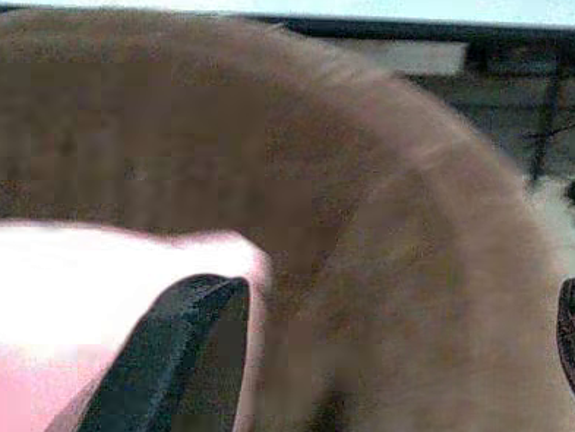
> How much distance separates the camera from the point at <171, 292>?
8.7 centimeters
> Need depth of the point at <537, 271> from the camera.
37.1 centimeters
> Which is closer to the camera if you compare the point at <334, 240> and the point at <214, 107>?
The point at <334, 240>
